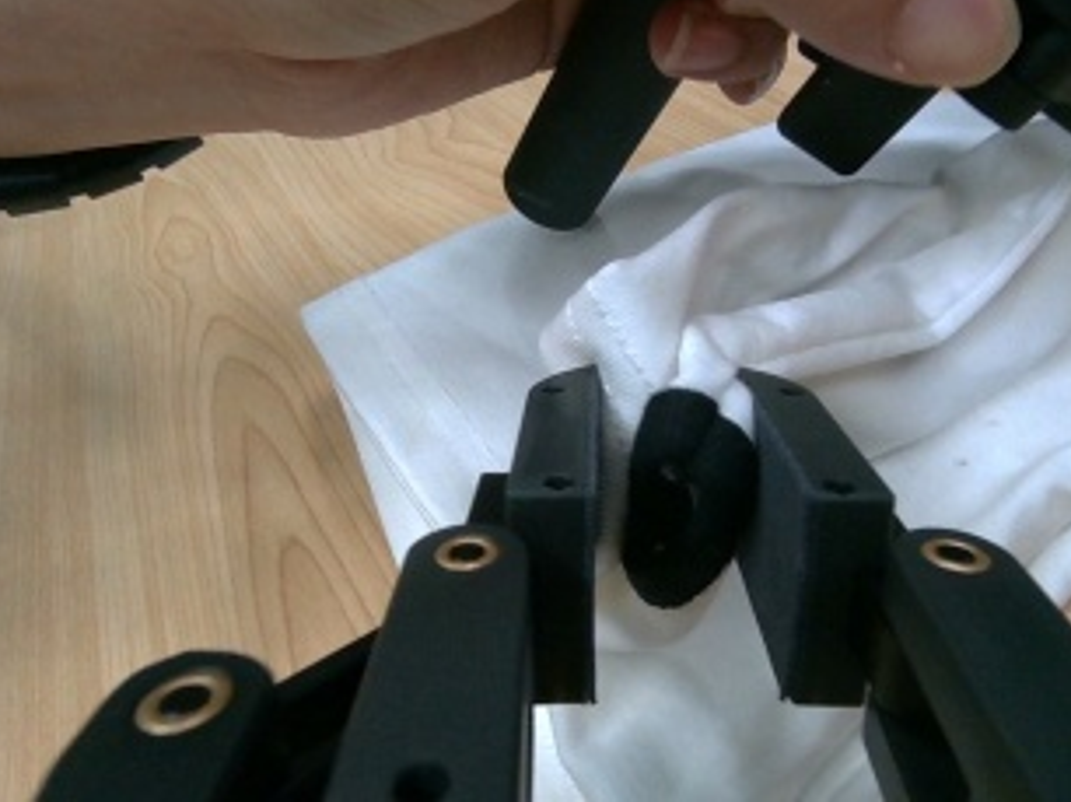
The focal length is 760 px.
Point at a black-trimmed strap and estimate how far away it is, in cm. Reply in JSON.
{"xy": [691, 502], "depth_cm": 8.9}
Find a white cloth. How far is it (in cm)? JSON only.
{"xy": [953, 285], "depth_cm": 14.9}
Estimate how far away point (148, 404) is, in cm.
23.8
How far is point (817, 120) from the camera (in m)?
0.14
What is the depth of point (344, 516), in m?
0.19
